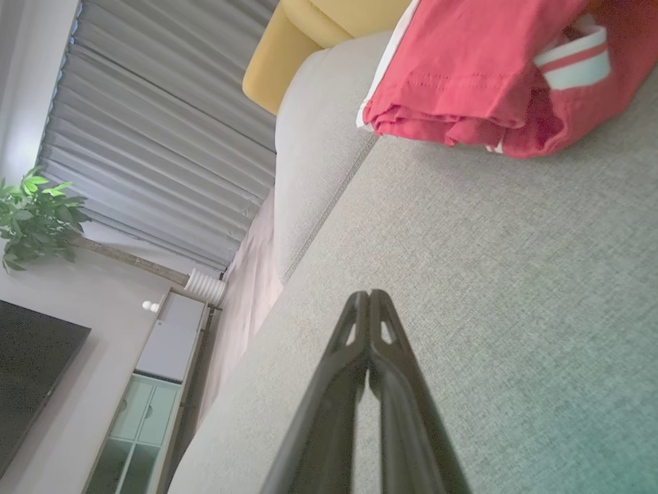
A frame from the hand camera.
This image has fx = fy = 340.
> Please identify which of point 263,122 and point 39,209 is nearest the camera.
point 39,209
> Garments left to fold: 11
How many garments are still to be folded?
11 garments
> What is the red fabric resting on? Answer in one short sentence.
It is resting on a light grey sofa seat.
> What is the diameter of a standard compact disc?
12 centimetres
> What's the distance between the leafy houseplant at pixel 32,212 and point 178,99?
1.54 m
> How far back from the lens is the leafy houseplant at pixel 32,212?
2.85 m
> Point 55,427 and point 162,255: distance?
2.06 m
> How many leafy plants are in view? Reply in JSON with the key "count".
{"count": 1}
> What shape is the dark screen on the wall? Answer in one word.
Rectangular
